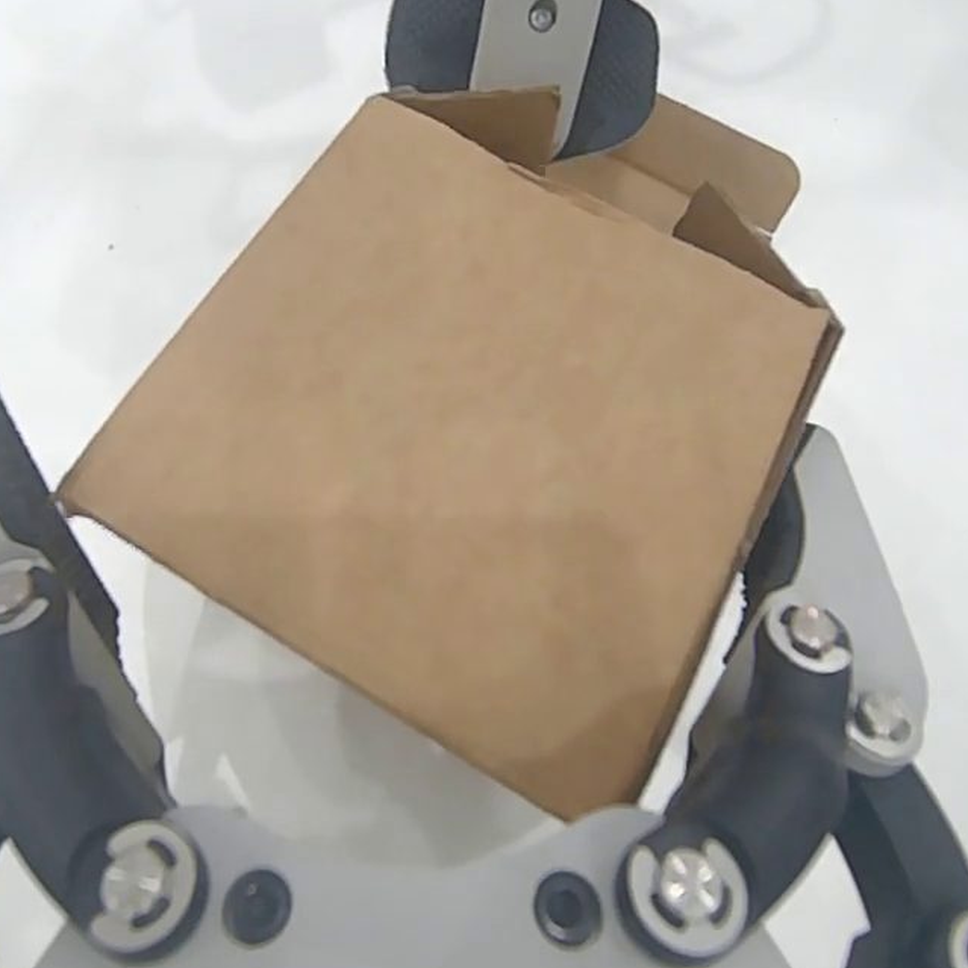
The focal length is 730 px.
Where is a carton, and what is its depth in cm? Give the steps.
Pixel: (467, 435)
Edge pixels: (261, 229), (750, 538)
Span in pixels = √((750 - 261)² + (538 - 229)²) = 578 px
True span ≈ 8.4 cm
Depth = focal length · true span / span in pixels = 730 · 8.4 / 578 = 10.6 cm
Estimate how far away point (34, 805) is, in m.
0.063
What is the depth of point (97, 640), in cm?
8.2
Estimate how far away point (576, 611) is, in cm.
9.2
